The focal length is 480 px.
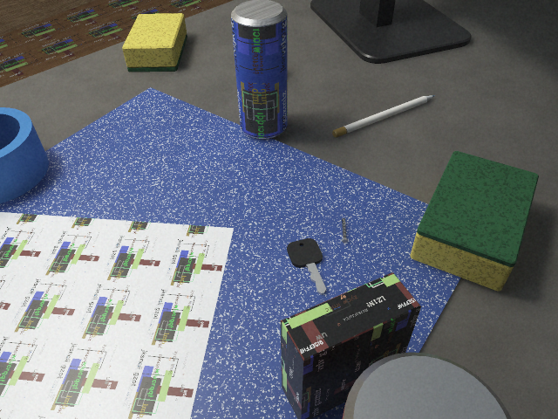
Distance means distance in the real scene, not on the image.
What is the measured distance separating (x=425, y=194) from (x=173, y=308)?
10.20 inches

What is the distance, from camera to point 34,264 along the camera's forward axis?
413 mm

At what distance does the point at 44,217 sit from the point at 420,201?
13.97 inches

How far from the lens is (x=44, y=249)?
425 mm

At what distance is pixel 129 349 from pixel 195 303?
0.196 ft

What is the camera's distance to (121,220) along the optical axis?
0.45 meters

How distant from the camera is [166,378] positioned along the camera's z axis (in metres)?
0.34

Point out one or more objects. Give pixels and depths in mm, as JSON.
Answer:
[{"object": "sponge", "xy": [476, 220], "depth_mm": 392}, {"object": "box", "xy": [343, 342], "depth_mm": 263}, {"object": "pen", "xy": [380, 116], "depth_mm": 552}, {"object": "can", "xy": [261, 67], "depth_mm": 467}]

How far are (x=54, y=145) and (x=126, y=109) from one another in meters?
0.09

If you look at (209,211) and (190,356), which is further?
(209,211)

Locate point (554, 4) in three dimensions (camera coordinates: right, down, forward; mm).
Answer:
(434, -322, 772)

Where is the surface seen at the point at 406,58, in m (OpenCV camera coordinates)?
(0.172, -0.204, 0.657)

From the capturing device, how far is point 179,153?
1.700 feet

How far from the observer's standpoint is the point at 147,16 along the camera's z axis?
2.251 feet

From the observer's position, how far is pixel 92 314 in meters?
0.38

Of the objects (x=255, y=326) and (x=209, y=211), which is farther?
(x=209, y=211)

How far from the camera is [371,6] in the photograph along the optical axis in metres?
0.70
